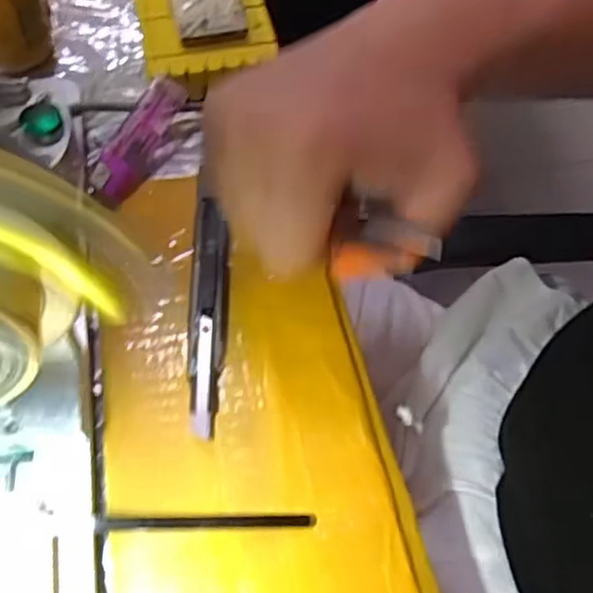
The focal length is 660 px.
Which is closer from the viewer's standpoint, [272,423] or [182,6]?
[272,423]

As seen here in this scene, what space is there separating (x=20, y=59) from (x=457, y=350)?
342mm

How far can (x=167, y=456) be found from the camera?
0.288 m

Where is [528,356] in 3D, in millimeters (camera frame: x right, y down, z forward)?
(143, 38, 445)

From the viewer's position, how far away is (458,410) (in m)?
0.393

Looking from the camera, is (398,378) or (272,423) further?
(398,378)

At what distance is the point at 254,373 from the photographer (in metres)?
0.312

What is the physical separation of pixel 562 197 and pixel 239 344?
820 mm

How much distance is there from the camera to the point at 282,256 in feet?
0.824

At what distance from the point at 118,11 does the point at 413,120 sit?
30.3cm

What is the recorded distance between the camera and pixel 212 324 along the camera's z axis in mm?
318

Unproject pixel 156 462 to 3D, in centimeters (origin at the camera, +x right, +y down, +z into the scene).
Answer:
(-6.3, 7.3, 28.5)

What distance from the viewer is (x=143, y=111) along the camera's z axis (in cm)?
38.0

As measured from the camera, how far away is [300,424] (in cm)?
30.6

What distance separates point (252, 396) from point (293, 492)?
47 millimetres

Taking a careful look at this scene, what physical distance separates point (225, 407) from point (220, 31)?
0.237 m

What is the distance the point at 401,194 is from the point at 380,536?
0.143 metres

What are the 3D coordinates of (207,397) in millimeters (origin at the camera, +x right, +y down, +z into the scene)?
(-43, 46, 300)

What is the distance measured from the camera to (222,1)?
414mm

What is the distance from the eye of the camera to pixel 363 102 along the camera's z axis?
264 mm
